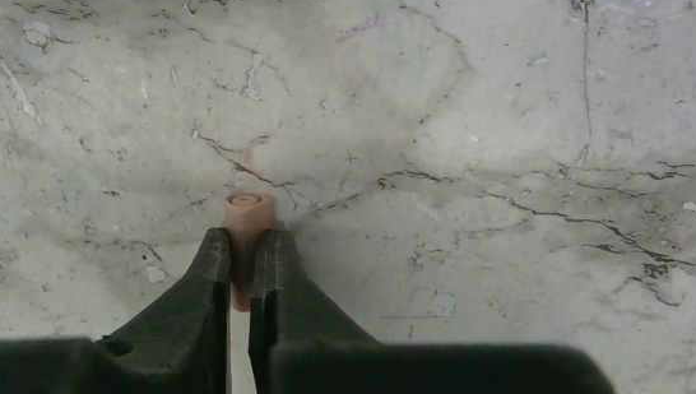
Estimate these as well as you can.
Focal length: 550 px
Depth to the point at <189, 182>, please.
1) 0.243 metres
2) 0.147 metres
2
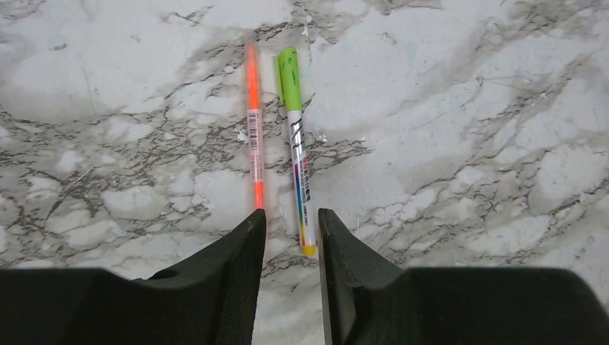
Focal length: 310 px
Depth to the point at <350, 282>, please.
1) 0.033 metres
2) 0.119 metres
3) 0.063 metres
3
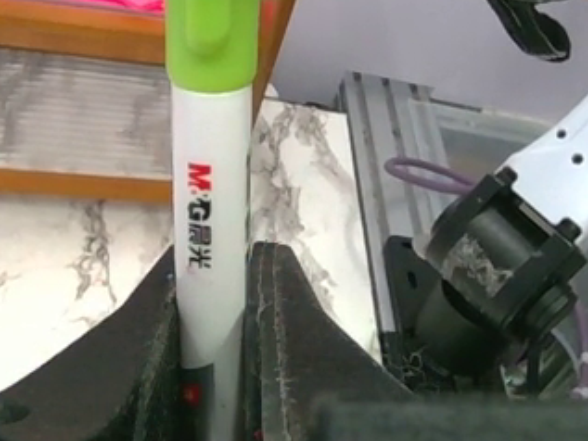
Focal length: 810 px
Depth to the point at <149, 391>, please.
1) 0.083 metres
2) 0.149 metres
1
